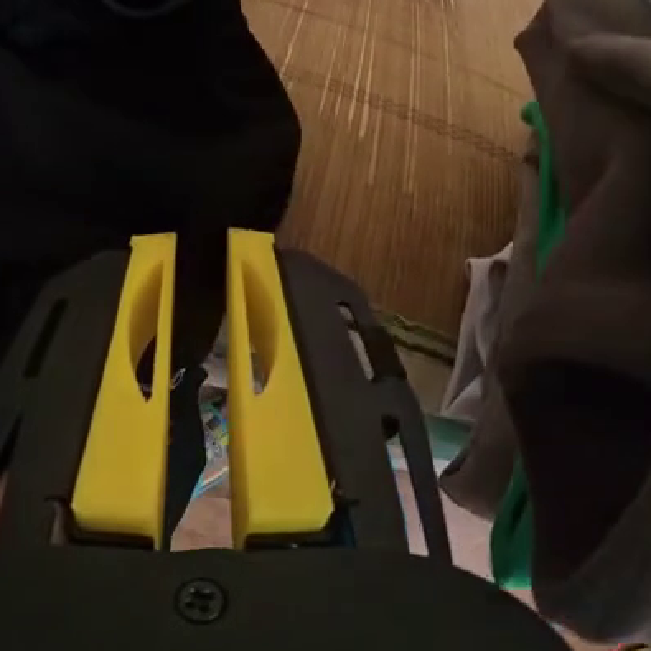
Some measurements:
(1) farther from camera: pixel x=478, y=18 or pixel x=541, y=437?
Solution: Pixel x=478, y=18.
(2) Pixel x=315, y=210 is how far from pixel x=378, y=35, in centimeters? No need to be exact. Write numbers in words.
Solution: Twenty-one centimetres.
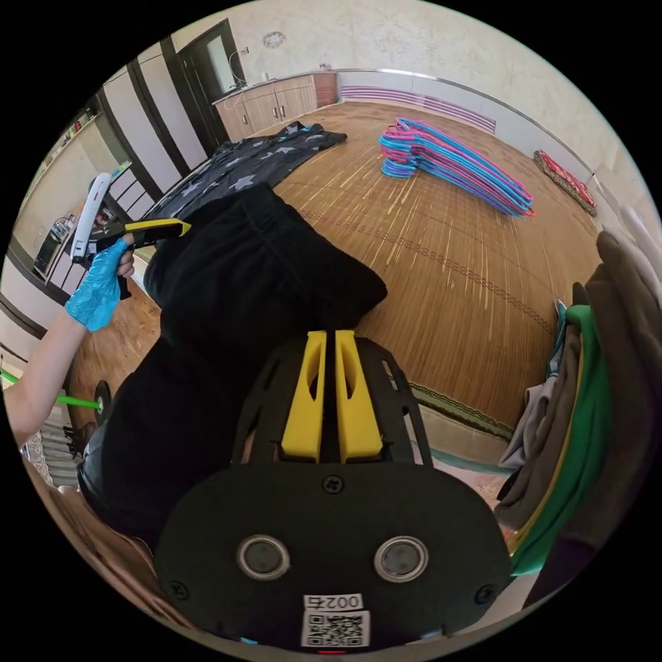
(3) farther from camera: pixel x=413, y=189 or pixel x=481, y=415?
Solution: Pixel x=413, y=189.
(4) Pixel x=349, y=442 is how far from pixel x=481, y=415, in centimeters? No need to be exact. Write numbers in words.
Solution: Nineteen centimetres.
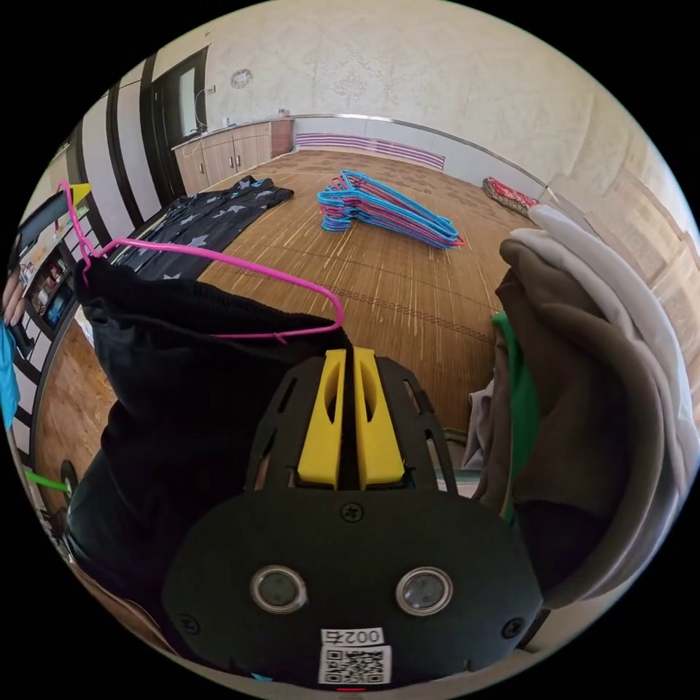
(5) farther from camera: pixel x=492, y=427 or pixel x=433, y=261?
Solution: Pixel x=433, y=261.
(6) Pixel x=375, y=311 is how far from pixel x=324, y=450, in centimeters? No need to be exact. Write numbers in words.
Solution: Twenty-seven centimetres.
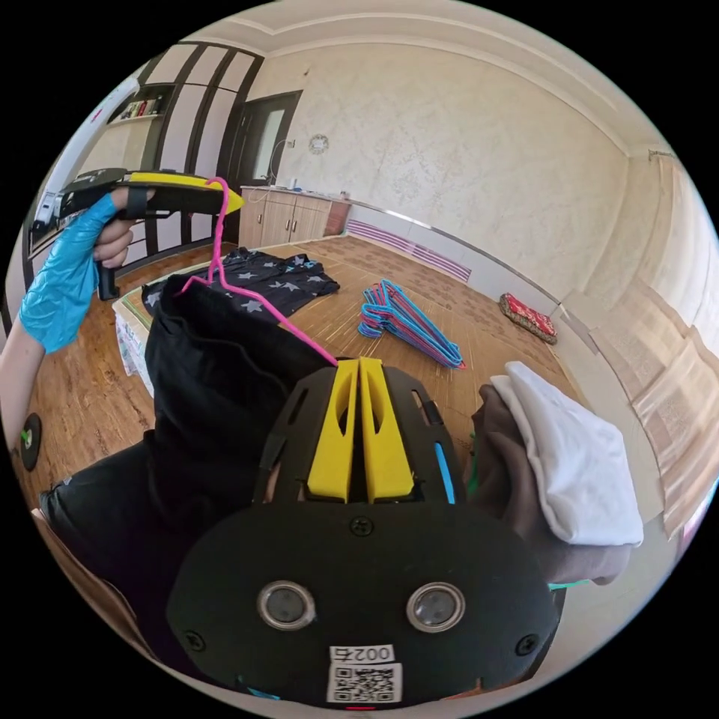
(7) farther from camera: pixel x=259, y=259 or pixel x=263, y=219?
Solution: Pixel x=263, y=219.
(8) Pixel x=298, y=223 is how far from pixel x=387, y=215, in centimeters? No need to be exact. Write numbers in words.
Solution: Eighty-three centimetres.
